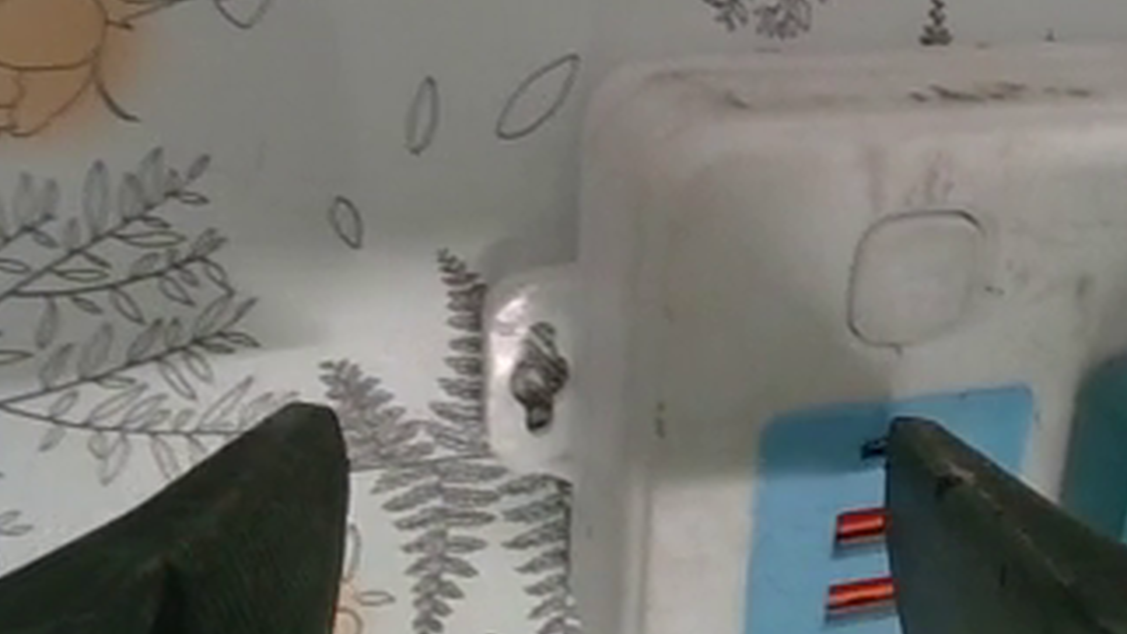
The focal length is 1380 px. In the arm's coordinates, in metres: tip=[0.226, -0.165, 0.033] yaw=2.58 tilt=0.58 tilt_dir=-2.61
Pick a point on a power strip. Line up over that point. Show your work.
Power strip: at (834, 246)
Where the gripper would land: (610, 438)
Offset right in the picture: about 0.023 m
Offset up in the picture: about 0.022 m
Picture right, in the arm's axes = (cos(yaw), sin(yaw)) = (cos(2.58), sin(2.58)) = (-0.846, 0.533)
Picture up, in the arm's axes = (-sin(yaw), cos(yaw)) = (-0.533, -0.846)
Move = offset right * picture right + offset up * picture up = 0.023 * (-0.846, 0.533) + 0.022 * (-0.533, -0.846) = (-0.031, -0.006) m
Goal = tip + move = (0.226, -0.165) + (-0.031, -0.006) = (0.195, -0.171) m
Length of the move = sqrt((-0.031)^2 + (-0.006)^2) = 0.032 m
Already lined up (within 0.02 m)? 0.032 >= 0.02, so no
